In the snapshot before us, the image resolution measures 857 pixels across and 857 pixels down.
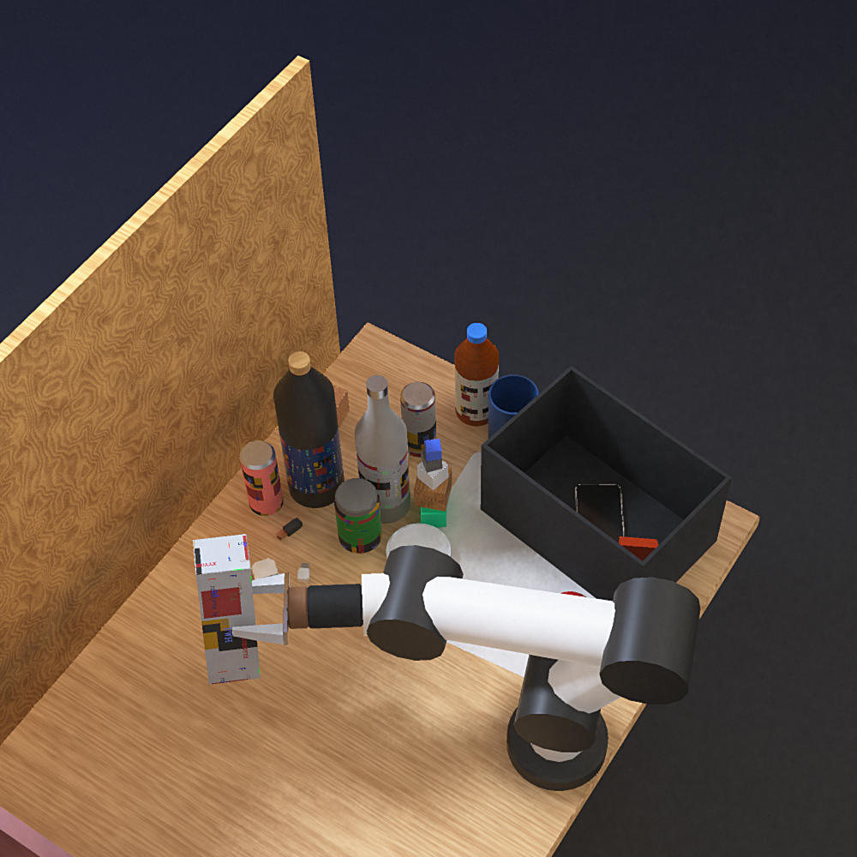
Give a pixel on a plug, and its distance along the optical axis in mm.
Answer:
(303, 572), 2333 mm

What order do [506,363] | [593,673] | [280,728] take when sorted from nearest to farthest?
1. [593,673]
2. [280,728]
3. [506,363]

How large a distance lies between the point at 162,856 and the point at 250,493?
0.552 metres

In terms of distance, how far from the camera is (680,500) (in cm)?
235.6

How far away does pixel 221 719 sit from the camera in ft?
7.242

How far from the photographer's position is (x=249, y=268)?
236.2cm

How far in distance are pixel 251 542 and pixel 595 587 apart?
20.62 inches

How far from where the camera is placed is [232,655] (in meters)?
2.071

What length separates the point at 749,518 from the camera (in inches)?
93.94

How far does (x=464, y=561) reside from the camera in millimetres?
2351

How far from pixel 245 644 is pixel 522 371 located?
1511mm

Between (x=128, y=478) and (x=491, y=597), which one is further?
(x=128, y=478)

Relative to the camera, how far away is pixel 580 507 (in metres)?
2.391

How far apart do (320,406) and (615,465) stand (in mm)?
495

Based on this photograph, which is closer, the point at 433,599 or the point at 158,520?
the point at 433,599

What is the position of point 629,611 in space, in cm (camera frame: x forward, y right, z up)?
(186.0, 23.9, -21.7)

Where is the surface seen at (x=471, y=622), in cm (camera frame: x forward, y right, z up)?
(198.3, 5.5, -24.6)

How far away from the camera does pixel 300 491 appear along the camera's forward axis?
7.826 ft
